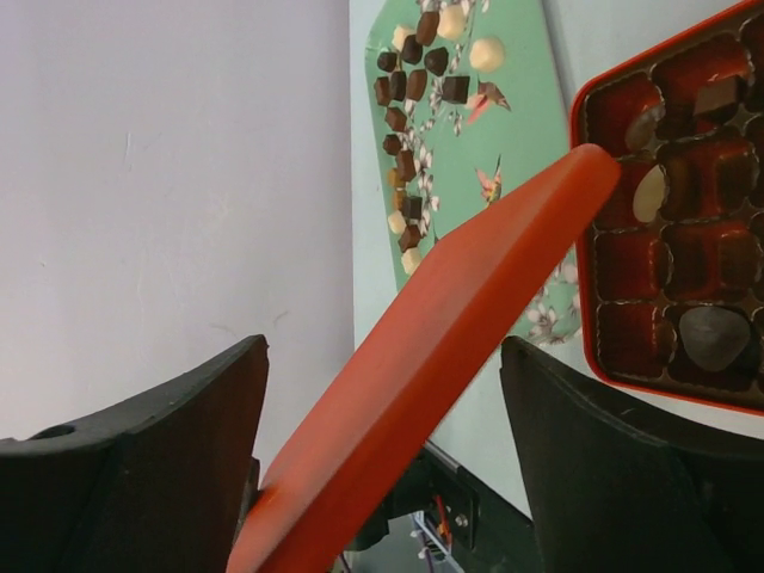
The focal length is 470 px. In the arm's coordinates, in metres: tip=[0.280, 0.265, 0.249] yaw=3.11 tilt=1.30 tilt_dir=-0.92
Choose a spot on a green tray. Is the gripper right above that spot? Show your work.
Green tray: at (516, 136)
Where the gripper would land: (411, 340)
Error right in the picture ~ -0.197 m (as if seen from straight overhead; perspective puts the point's pixel right of the landing spot)
Error up in the picture ~ 0.138 m
Picture right, in the arm's axes = (cos(yaw), sin(yaw)) = (cos(3.11), sin(3.11)) = (-1.000, 0.032)
Picture up, in the arm's axes = (-sin(yaw), cos(yaw)) = (-0.032, -1.000)
Move = error right * picture right + error up * picture up = -0.197 * (-1.000, 0.032) + 0.138 * (-0.032, -1.000) = (0.193, -0.144) m
Goal = tip + move = (0.280, 0.265) + (0.193, -0.144) = (0.473, 0.121) m
Distance to move = sqrt(0.193**2 + (-0.144)**2) = 0.241 m
Lined up (within 0.02 m)? 0.241 >= 0.02, so no
